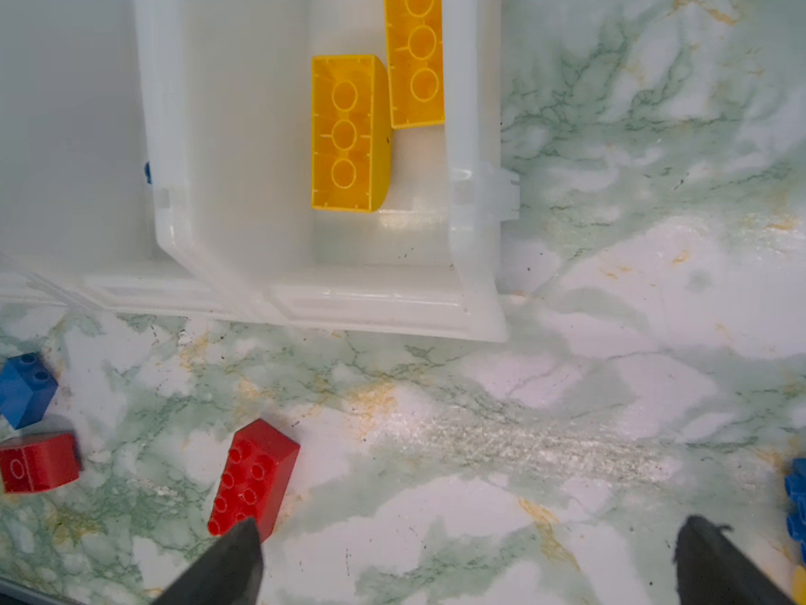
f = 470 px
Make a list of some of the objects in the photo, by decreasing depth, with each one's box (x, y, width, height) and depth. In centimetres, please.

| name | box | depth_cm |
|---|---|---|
| red toy brick | [207, 419, 93, 121] | 26.1 |
| yellow toy brick | [312, 55, 79, 157] | 21.3 |

